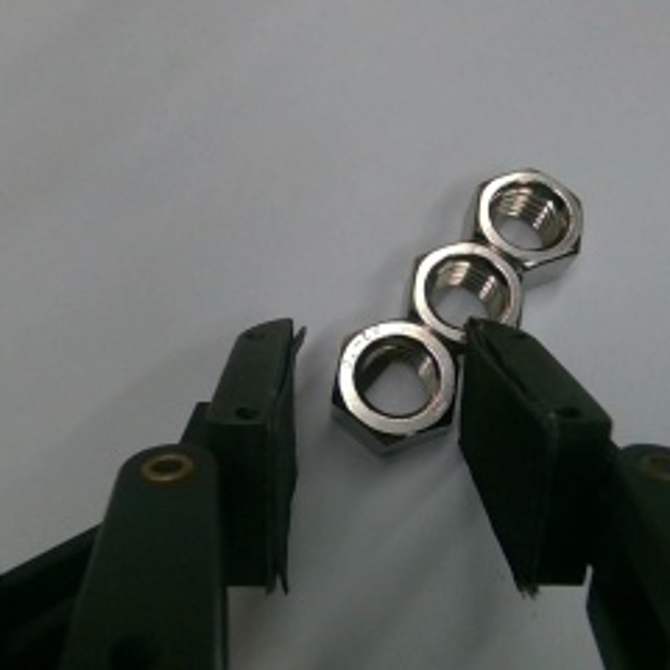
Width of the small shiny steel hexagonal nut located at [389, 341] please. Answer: Best guess: 1.9 centimeters.
